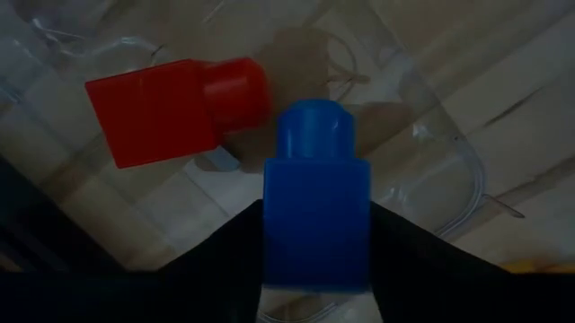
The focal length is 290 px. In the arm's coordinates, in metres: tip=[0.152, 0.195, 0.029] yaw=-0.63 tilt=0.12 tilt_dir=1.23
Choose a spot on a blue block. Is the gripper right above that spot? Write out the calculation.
Blue block: pixel (314, 206)
Spot straight below the gripper: (316, 214)
Offset right in the image ~ -0.002 m
Offset up in the image ~ 0.011 m
Image right, in the arm's axes = (cos(yaw), sin(yaw)) = (cos(-0.63), sin(-0.63)) = (0.808, -0.589)
Image up, in the arm's axes = (-sin(yaw), cos(yaw)) = (0.589, 0.808)
Move = offset right * image right + offset up * image up = -0.002 * (0.808, -0.589) + 0.011 * (0.589, 0.808) = (0.005, 0.010) m
New position = tip + move = (0.152, 0.195) + (0.005, 0.010) = (0.157, 0.205) m
Length of the move = sqrt(0.005**2 + 0.010**2) = 0.011 m
Lined up (within 0.02 m)? 0.011 < 0.02, so yes
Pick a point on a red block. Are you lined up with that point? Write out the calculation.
Red block: pixel (171, 107)
Spot straight below the gripper: (316, 214)
Offset right in the image ~ -0.051 m
Offset up in the image ~ 0.041 m
Image right, in the arm's axes = (cos(yaw), sin(yaw)) = (cos(-0.63), sin(-0.63)) = (0.808, -0.589)
Image up, in the arm's axes = (-sin(yaw), cos(yaw)) = (0.589, 0.808)
Move = offset right * image right + offset up * image up = -0.051 * (0.808, -0.589) + 0.041 * (0.589, 0.808) = (-0.017, 0.063) m
New position = tip + move = (0.152, 0.195) + (-0.017, 0.063) = (0.135, 0.258) m
Length of the move = sqrt((-0.017)**2 + 0.063**2) = 0.065 m
Lined up (within 0.02 m)? 0.065 >= 0.02, so no
